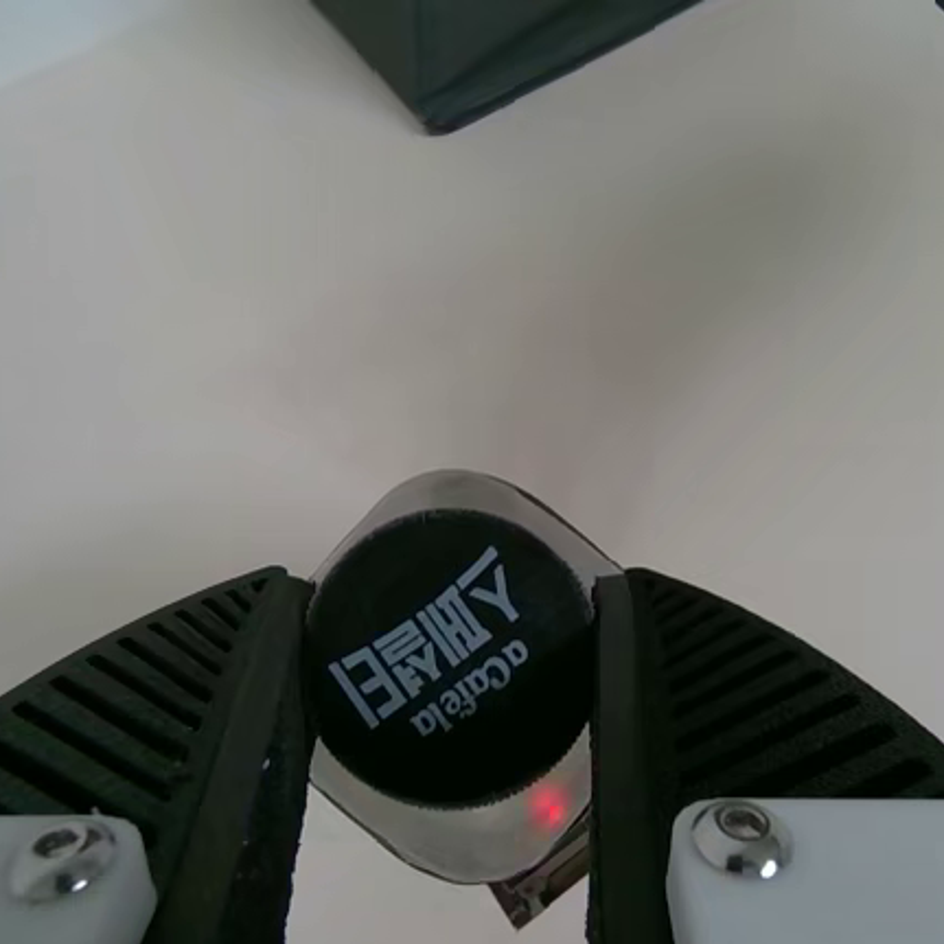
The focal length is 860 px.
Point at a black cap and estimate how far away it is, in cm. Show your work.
Pixel: (450, 625)
Edge pixels: (451, 511), (451, 804)
Apparent size = 804 - 511 = 293 px
Real size: about 3.9 cm
Depth = focal length * real size / apparent size = 860 * 3.9 / 293 = 11.4 cm
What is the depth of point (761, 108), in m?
0.423
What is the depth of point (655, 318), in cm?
37.7
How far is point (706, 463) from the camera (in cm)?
35.4
